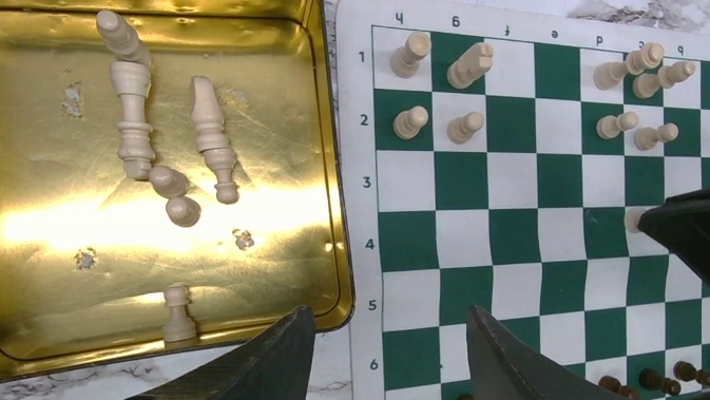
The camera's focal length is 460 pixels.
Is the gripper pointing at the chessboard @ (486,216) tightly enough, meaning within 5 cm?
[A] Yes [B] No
B
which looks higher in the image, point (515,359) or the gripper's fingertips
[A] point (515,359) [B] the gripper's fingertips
B
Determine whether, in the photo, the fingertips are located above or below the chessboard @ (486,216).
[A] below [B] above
A
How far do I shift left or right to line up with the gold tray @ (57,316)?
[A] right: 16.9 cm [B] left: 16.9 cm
B
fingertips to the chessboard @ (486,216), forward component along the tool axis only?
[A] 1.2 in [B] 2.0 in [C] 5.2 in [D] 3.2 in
C
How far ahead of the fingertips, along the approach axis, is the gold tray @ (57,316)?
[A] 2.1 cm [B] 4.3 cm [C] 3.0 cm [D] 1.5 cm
B
